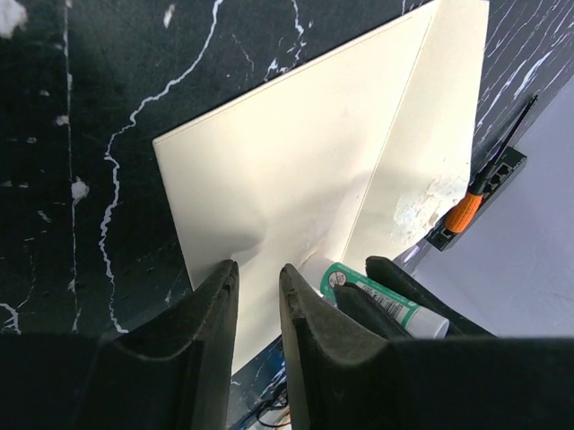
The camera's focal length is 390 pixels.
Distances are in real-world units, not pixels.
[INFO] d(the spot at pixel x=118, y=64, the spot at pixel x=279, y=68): 43 millimeters
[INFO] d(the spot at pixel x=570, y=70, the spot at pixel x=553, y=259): 283 millimeters
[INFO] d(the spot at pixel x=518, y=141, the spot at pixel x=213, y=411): 610 millimeters
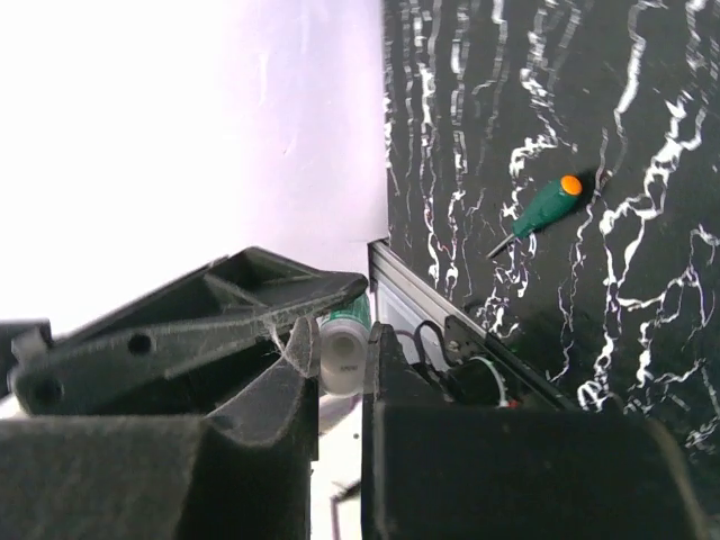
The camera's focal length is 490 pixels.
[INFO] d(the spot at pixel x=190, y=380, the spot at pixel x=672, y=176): 319 millimeters
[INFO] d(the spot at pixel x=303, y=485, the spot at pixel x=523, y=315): 466 millimeters
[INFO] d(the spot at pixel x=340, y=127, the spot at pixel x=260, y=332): 550 millimeters
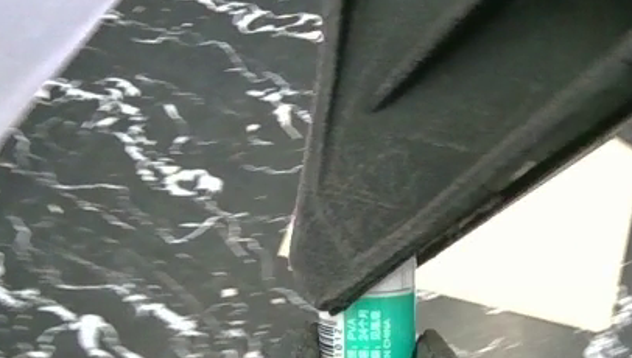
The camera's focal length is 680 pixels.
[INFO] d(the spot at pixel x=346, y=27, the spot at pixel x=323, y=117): 15 millimeters
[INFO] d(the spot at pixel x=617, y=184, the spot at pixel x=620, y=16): 383 millimeters
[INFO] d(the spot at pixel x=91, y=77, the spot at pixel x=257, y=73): 148 millimeters
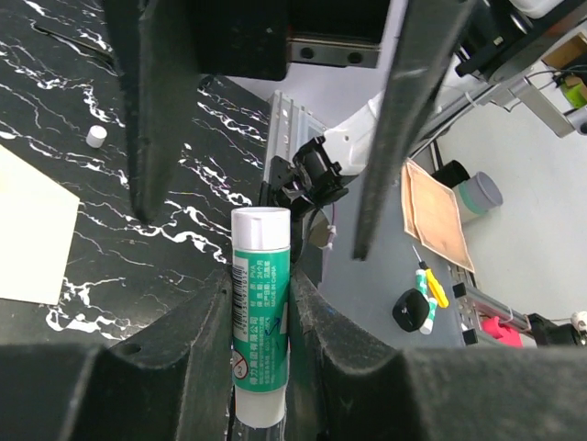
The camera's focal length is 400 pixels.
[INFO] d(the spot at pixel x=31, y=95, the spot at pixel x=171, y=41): 456 millimeters
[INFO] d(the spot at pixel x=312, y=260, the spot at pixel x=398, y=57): 547 millimeters
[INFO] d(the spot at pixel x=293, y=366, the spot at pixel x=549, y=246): 2669 millimeters
